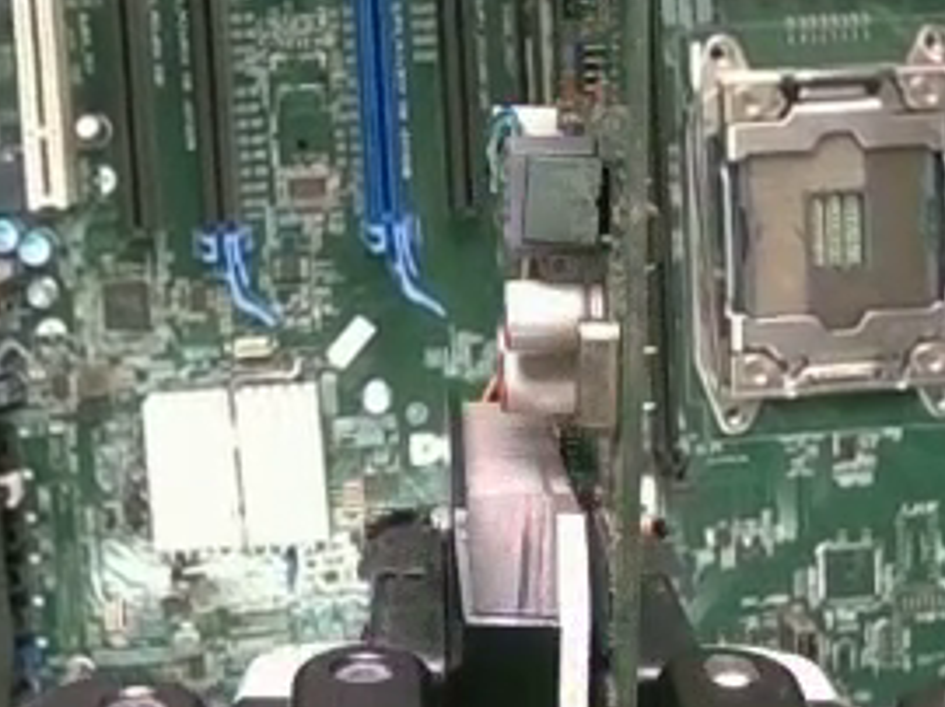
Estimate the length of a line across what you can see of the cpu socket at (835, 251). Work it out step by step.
Actual size ≈ 8.2 cm
Edges: (827, 73), (842, 391)
Size in the image = √((842 - 827)² + (391 - 73)²) = 318 px
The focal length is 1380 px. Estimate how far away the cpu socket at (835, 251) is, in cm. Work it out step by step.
Distance from the camera = focal length × actual size / size in the image = 1380 × 8.2 / 318 = 35.6 cm
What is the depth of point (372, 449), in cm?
35.0
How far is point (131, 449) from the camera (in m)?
0.35
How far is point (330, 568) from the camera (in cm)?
35.0
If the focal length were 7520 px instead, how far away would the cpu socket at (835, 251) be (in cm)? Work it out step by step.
Distance from the camera = focal length × actual size / size in the image = 7520 × 8.2 / 318 = 193.9 cm
